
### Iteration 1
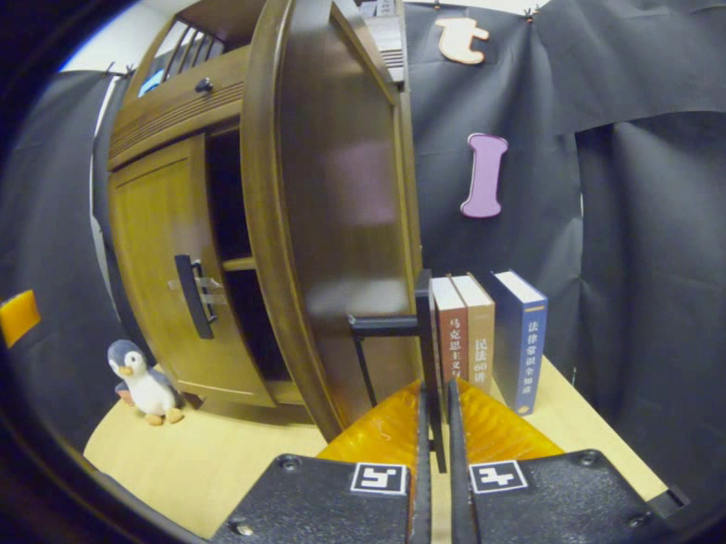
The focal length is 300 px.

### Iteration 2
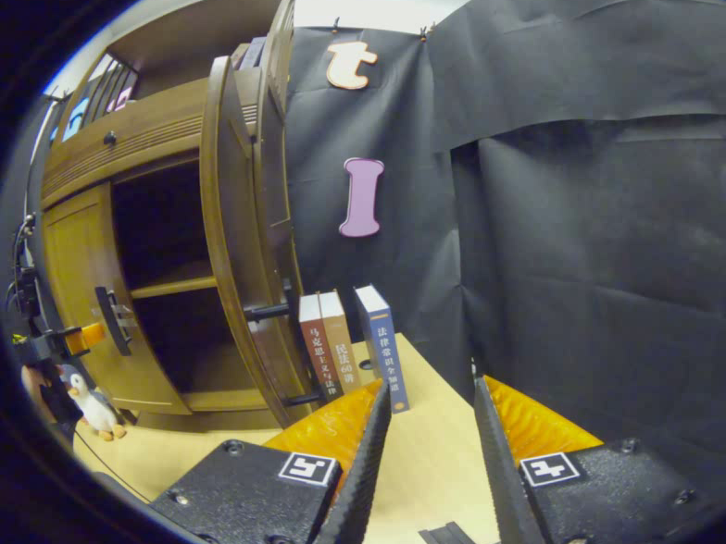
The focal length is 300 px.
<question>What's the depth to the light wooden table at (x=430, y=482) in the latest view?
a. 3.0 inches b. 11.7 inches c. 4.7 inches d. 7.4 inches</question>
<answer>b</answer>
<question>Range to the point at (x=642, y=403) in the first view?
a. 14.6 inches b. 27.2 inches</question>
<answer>a</answer>
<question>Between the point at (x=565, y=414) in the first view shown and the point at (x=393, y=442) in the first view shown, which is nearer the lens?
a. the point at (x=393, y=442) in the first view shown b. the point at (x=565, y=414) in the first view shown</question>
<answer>a</answer>
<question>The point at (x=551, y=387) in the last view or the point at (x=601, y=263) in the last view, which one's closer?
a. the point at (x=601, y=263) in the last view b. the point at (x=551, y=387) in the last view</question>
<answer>a</answer>
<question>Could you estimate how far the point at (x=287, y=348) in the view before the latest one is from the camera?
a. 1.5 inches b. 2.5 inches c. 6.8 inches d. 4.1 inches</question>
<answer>d</answer>
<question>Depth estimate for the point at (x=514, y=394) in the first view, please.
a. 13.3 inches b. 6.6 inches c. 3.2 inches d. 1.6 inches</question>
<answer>a</answer>
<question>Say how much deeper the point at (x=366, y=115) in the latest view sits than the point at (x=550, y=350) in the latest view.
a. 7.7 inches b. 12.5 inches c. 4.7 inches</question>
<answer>b</answer>
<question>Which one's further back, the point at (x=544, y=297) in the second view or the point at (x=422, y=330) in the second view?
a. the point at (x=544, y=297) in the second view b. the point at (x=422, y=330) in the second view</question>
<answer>b</answer>
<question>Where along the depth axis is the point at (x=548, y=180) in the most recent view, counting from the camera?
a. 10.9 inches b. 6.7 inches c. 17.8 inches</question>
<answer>c</answer>
